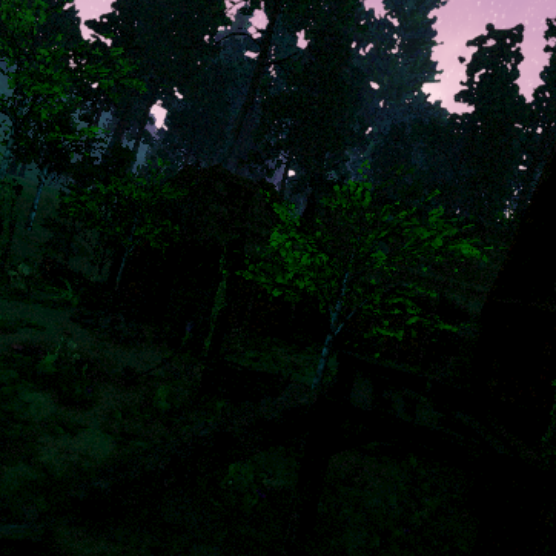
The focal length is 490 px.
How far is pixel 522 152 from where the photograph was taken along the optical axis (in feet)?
215

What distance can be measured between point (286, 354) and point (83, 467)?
11742 millimetres

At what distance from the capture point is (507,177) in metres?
59.9

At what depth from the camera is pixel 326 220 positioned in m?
23.9

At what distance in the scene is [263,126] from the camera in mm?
59379

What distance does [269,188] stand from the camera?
70.3 feet

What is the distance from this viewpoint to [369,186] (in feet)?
30.8

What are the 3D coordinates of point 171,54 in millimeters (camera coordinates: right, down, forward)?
(-13755, -28860, 59835)

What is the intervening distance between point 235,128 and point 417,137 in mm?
23881

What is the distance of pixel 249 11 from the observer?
54473 millimetres

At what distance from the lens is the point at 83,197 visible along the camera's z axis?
658 inches

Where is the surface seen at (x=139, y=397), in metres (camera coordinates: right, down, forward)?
(-2.90, 2.41, 10.37)

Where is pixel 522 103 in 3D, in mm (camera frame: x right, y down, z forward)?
(30989, -22397, 62009)

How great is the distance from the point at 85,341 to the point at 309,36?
58.2 m

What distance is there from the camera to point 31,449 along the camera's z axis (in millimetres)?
6983

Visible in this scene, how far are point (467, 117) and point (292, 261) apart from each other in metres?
65.2
